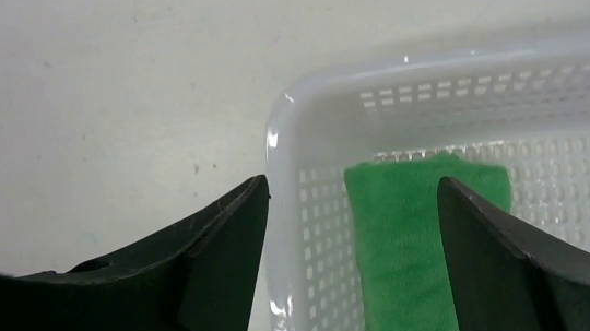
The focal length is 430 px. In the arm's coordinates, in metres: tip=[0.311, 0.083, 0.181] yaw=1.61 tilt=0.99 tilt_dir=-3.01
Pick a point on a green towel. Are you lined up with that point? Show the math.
Green towel: pixel (411, 330)
Going straight down, the gripper lands at: (379, 186)
Error right in the image ≈ 0.018 m
Error up in the image ≈ -0.080 m
Image right, in the arm's axes = (cos(yaw), sin(yaw)) = (cos(1.61), sin(1.61)) = (-0.039, 0.999)
Image up, in the arm's axes = (-sin(yaw), cos(yaw)) = (-0.999, -0.039)
Move = error right × image right + error up × image up = 0.018 × (-0.039, 0.999) + (-0.080) × (-0.999, -0.039) = (0.079, 0.021) m
Goal = tip + move = (0.311, 0.083) + (0.079, 0.021) = (0.390, 0.104) m
Distance to move = √(0.079² + 0.021²) = 0.082 m
Lined up (within 0.02 m)? 0.082 ≥ 0.02, so no
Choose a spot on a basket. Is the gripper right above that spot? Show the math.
Basket: pixel (586, 115)
Going straight down, the gripper lands at: (379, 186)
Error right in the image ≈ 0.138 m
Error up in the image ≈ 0.048 m
Image right, in the arm's axes = (cos(yaw), sin(yaw)) = (cos(1.61), sin(1.61)) = (-0.039, 0.999)
Image up, in the arm's axes = (-sin(yaw), cos(yaw)) = (-0.999, -0.039)
Move = error right × image right + error up × image up = 0.138 × (-0.039, 0.999) + 0.048 × (-0.999, -0.039) = (-0.053, 0.136) m
Goal = tip + move = (0.311, 0.083) + (-0.053, 0.136) = (0.258, 0.219) m
Distance to move = √((-0.053)² + 0.136²) = 0.146 m
Lined up (within 0.02 m)? 0.146 ≥ 0.02, so no
